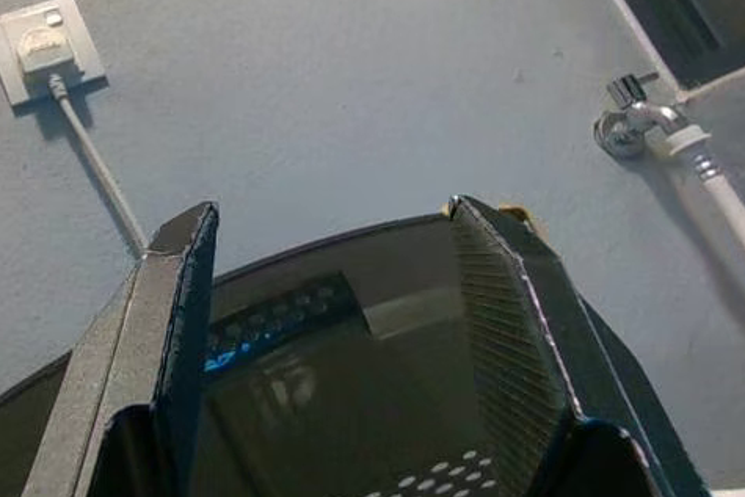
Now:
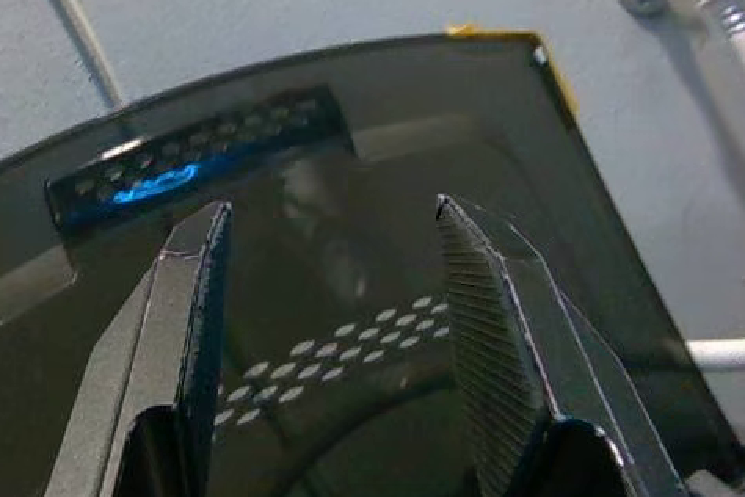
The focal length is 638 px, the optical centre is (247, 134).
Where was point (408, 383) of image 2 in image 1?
out of view
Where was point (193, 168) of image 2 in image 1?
[230, 354]
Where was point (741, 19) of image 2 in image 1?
[710, 166]
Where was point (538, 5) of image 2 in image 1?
[527, 156]
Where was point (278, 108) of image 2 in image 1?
[301, 296]
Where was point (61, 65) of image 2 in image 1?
[103, 240]
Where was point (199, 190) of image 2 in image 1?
[236, 374]
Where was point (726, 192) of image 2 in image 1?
[728, 322]
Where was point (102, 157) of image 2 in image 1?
hidden
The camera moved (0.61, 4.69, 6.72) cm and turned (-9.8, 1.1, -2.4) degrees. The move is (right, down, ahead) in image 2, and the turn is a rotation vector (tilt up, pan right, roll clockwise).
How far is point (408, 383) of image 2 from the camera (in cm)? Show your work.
Same point in image 1: out of view, so can't triangulate
Depth by eye ≈ 30.9 cm
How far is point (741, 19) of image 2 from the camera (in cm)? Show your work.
Same point in image 1: (710, 166)
Lens distortion: too large to triangulate
Depth by eye ≈ 57.4 cm
